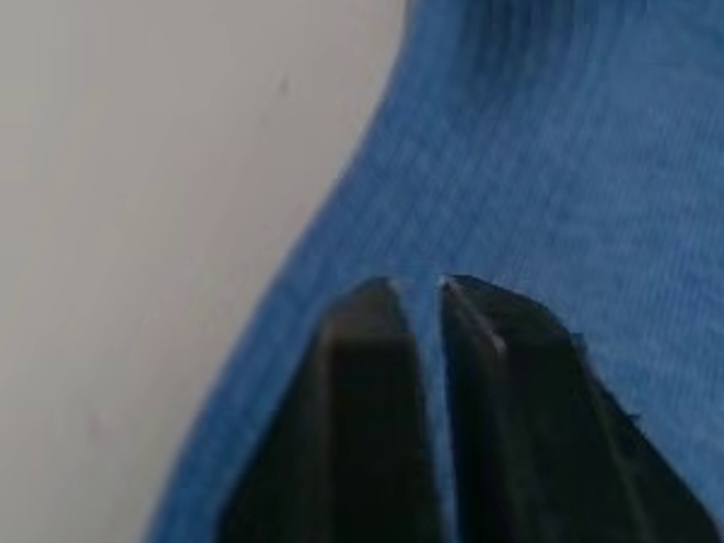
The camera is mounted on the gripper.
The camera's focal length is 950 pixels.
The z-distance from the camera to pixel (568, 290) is 13.7 cm.
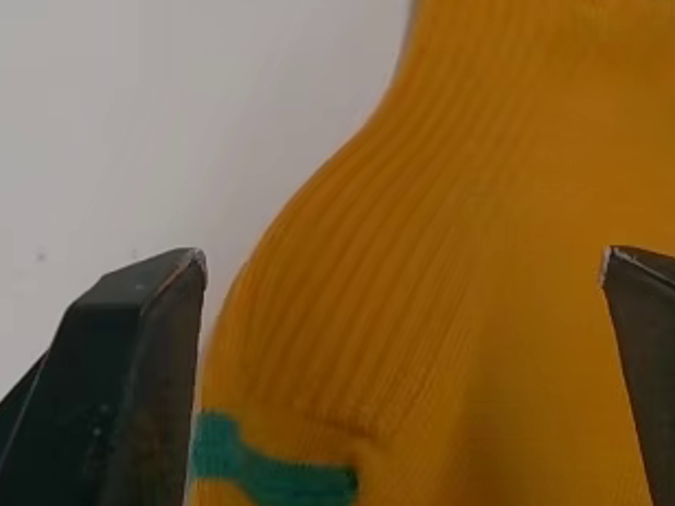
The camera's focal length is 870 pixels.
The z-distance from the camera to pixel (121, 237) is 16.8 cm.
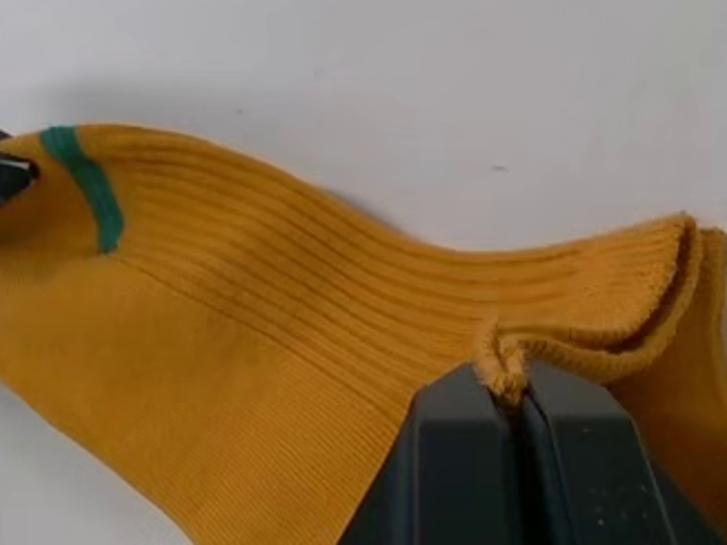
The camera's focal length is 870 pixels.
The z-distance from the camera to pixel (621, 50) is 17.8 cm.
